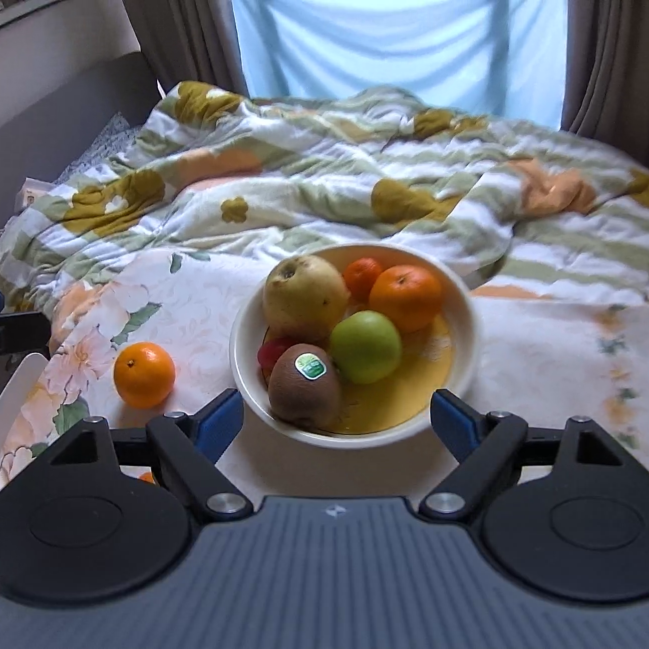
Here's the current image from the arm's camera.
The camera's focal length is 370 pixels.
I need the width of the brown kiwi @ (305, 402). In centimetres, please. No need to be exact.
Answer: Probably around 5 cm.
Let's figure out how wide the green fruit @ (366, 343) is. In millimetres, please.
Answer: Probably around 49 mm.
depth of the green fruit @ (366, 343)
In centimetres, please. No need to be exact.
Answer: About 25 cm from the camera.
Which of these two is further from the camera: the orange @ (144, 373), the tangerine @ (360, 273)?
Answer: I'd go with the tangerine.
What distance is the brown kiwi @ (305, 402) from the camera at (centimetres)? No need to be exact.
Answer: Roughly 24 cm.
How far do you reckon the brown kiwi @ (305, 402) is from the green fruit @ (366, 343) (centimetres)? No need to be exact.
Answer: Approximately 6 cm.
